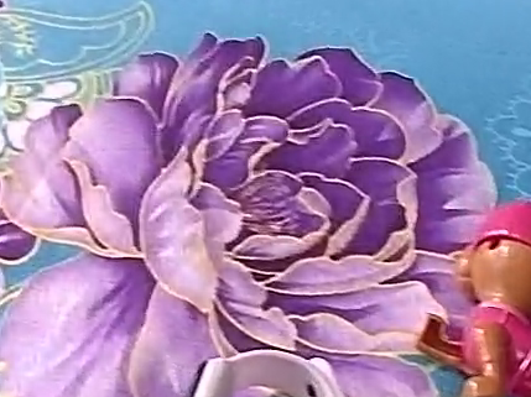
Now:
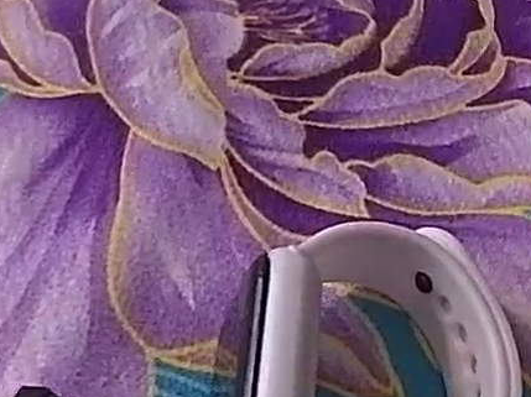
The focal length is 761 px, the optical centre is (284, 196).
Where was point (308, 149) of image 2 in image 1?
[266, 305]
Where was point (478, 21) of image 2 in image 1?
[402, 224]
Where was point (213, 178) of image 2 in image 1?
[203, 318]
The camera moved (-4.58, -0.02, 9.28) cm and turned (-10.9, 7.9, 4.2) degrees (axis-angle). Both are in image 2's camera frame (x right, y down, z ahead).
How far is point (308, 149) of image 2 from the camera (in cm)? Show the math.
In image 1: (266, 305)
Lens distortion: small
Without the rotation = (266, 305) rotated by (10.9, -7.9, -4.2) degrees = (163, 165)
Parallax in x = 163 - 308 = -145 px
Pixels from centre = 163 - 284 = -121 px
Depth = (focal length × move right - pixels from centre × move ahead) / parallax = (761 × (-4.58) - (-121) × 9.28) / (-145) = (-3485.38 - (-1122.88)) / (-145) = -2362.5 / (-145) = 16.3 cm
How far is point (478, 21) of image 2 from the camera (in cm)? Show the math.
In image 1: (402, 224)
Lens distortion: too large to triangulate
Depth ≈ 18.6 cm
